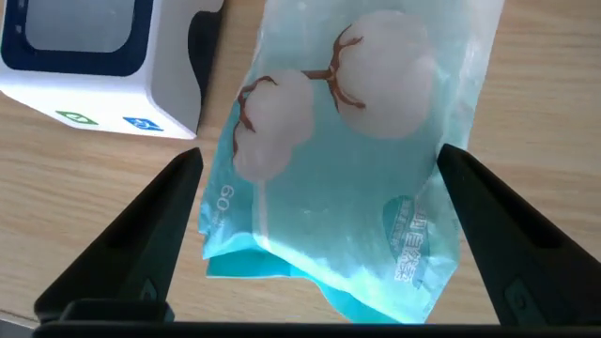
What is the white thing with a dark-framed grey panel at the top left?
A small white device with a screen

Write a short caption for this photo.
Gripper reaching over a soft pack on a wooden table

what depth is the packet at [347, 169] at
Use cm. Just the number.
11.7

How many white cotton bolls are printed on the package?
There are two cotton bolls printed on it.

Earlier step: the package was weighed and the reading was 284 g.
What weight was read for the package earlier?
The package weighed 284 g.

